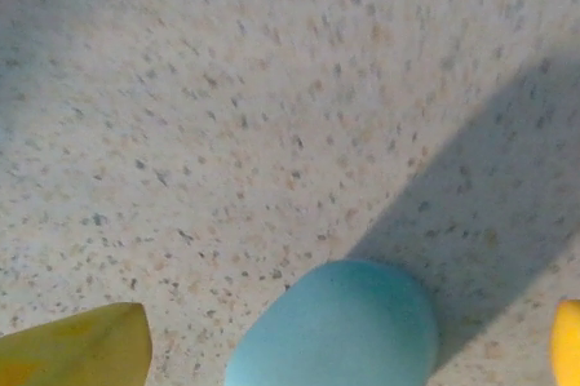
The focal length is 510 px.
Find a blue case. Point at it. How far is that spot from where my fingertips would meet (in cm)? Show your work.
Where the fingertips would meet: pixel (349, 329), depth ≈ 9.3 cm
Blue case: pixel (333, 350), depth ≈ 12.2 cm
Forward = object depth - fingertip depth = 12.2 - 9.3 = 2.9 cm
Right of the fingertips ≈ -0.3 cm
Down from the fingertips ≈ 1.6 cm
Total distance = √(forward² + right² + down²) = √(2.9² + (-0.3)² + 1.6²) = 3.3 cm
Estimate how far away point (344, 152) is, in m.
0.158
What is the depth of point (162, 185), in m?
0.180
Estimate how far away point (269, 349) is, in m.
0.127
